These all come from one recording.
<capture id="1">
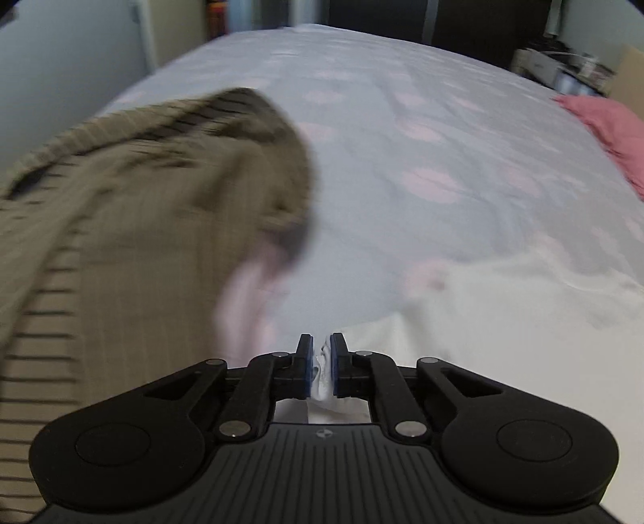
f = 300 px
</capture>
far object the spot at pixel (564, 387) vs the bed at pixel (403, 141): bed at pixel (403, 141)
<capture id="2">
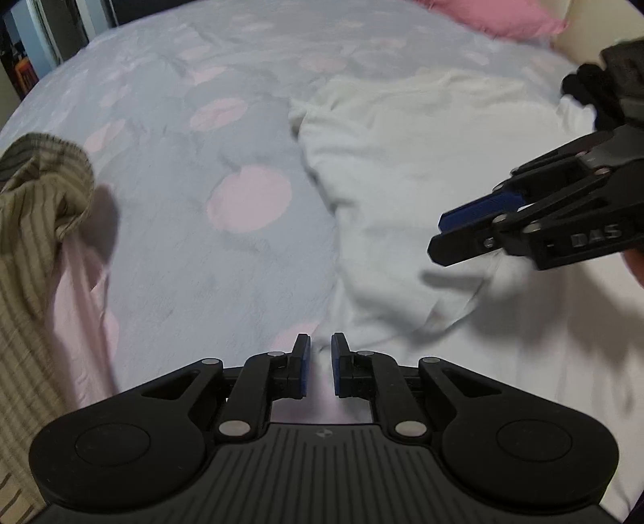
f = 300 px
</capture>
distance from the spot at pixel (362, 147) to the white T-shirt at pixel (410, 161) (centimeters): 5.1
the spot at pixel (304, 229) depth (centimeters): 22.9
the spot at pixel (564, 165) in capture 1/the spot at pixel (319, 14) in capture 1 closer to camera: spot at pixel (564, 165) in capture 1
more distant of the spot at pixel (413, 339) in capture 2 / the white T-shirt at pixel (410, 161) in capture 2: white T-shirt at pixel (410, 161) in capture 2
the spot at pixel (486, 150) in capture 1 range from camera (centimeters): 42.2
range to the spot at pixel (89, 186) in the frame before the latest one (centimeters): 14.2
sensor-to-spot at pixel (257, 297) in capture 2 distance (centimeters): 20.4
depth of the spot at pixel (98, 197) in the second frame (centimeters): 25.2
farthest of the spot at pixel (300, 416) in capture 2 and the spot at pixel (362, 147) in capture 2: spot at pixel (362, 147) in capture 2
